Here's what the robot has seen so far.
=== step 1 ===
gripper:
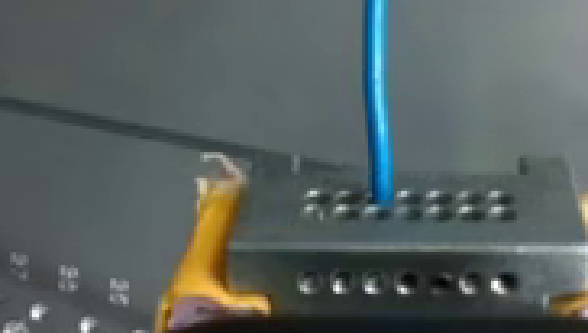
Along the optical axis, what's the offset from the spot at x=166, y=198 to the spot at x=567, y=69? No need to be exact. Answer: -0.06 metres
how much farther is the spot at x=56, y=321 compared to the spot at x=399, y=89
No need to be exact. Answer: 0.07 metres
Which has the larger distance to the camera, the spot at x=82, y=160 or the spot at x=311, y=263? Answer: The spot at x=82, y=160
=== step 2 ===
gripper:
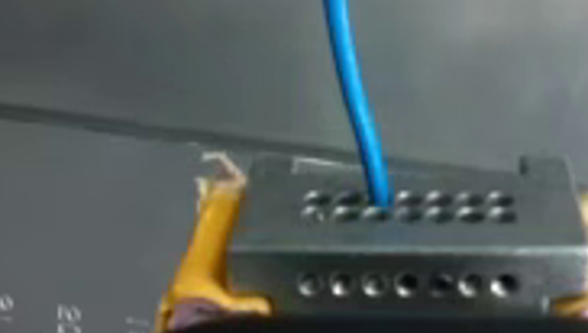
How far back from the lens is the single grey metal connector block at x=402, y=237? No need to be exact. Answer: 0.12 metres
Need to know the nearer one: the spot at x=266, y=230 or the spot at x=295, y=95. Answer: The spot at x=266, y=230
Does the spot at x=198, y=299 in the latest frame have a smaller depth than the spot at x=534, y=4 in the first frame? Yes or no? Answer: Yes
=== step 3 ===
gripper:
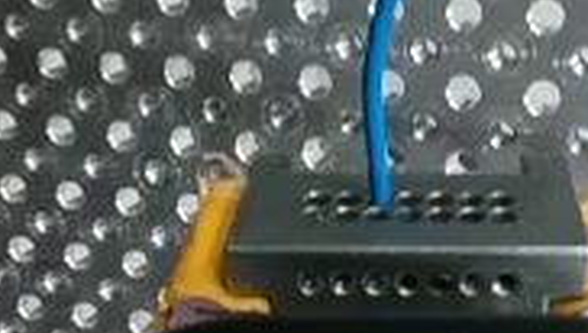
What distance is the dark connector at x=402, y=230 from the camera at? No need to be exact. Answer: 0.14 metres
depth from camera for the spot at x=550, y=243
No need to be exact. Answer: 0.13 metres
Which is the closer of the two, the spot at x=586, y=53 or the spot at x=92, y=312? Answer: The spot at x=586, y=53
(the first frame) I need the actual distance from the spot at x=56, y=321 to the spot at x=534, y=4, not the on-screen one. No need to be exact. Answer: 0.20 metres
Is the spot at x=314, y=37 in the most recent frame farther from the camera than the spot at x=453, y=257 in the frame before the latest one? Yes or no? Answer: Yes
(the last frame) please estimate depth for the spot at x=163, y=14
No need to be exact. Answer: 0.26 metres
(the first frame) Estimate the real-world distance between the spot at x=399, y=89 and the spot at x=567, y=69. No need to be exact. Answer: 0.05 metres
